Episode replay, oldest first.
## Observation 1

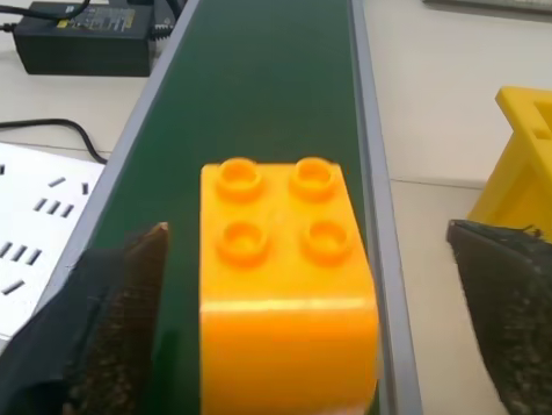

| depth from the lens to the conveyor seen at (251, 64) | 20.5 cm. |
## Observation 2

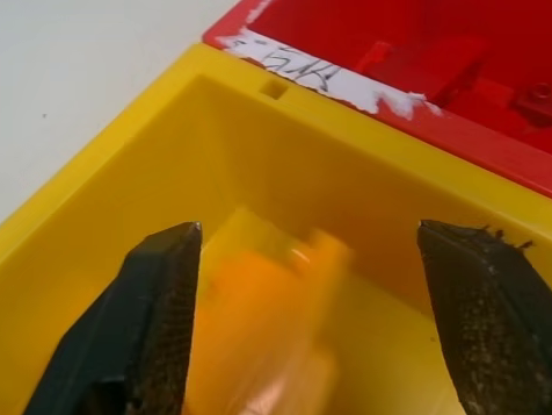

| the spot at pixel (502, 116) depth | 18.2 cm. |
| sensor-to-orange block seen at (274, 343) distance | 12.2 cm. |
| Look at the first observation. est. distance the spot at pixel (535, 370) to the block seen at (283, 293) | 4.2 cm. |
